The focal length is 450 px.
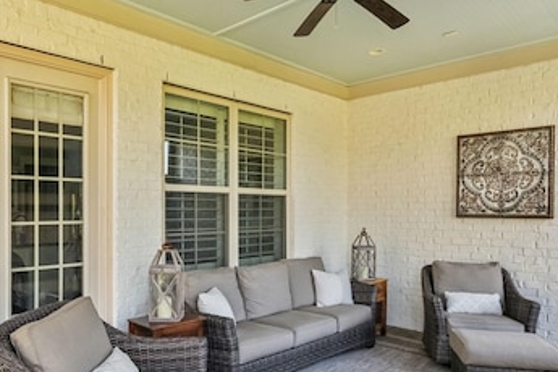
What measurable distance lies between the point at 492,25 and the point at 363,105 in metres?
2.03

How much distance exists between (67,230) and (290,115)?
9.50 feet

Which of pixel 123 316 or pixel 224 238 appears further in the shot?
pixel 224 238

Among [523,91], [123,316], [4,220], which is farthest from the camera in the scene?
[523,91]

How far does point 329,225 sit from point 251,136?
1.58 m

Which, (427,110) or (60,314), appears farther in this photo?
(427,110)

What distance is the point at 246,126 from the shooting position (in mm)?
5000

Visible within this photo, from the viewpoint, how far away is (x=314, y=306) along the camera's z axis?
454 cm

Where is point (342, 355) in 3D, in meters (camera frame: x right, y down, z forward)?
(0.59, 1.62, 4.26)

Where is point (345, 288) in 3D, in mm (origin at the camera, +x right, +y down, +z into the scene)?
(687, 1092, 4764)

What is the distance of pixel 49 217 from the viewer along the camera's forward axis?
3303mm

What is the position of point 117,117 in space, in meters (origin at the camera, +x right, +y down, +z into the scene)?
(-1.32, -0.55, 3.66)

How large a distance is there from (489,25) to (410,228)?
2.29m

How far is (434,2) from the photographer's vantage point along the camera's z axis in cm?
363

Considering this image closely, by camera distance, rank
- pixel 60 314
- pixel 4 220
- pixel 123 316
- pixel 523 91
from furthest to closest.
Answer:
pixel 523 91, pixel 123 316, pixel 4 220, pixel 60 314

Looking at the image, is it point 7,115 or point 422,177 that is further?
point 422,177

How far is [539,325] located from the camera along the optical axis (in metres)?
4.42

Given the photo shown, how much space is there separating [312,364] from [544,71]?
3539 millimetres

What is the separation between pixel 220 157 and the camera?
15.5ft

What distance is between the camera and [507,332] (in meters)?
3.58

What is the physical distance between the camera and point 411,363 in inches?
162

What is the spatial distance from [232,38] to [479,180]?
2914 millimetres

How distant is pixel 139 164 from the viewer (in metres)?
3.80
